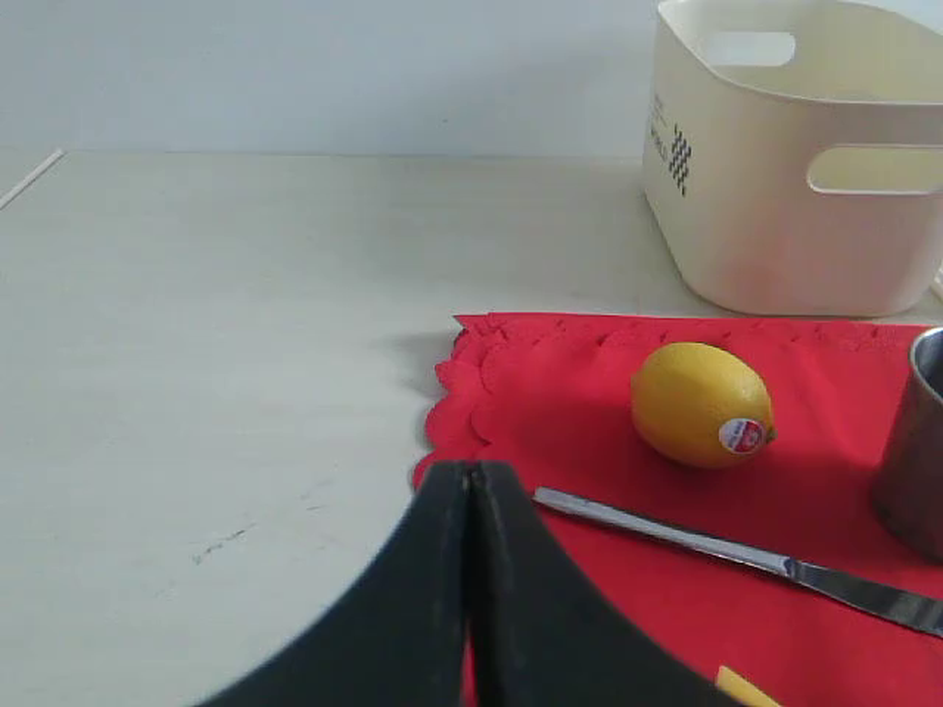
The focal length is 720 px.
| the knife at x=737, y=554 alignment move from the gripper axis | 111 mm to the right; 127 mm down. |
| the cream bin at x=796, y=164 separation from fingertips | 347 mm. |
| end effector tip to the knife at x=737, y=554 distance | 227 mm. |
